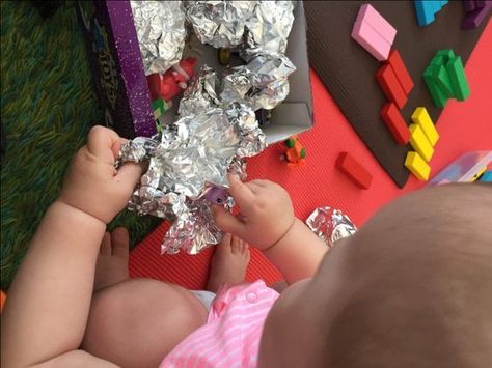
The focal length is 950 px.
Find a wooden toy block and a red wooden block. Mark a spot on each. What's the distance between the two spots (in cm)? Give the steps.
Wooden toy block: at (371, 39), depth ≈ 114.3 cm
Red wooden block: at (401, 71), depth ≈ 119.4 cm
Offset in the image plane ≈ 5.5 cm
Depth offset = 119.4 - 114.3 = 5.1 cm
Distance = sqrt(offset in the image plane^2 + depth offset^2) = sqrt(5.5^2 + 5.1^2) = 7.5 cm
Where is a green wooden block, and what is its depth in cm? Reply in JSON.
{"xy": [458, 78], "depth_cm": 120.6}
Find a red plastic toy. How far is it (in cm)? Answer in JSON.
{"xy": [171, 80], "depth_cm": 100.1}
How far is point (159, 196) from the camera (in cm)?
89.4
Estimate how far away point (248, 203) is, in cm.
94.5
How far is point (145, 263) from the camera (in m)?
1.020
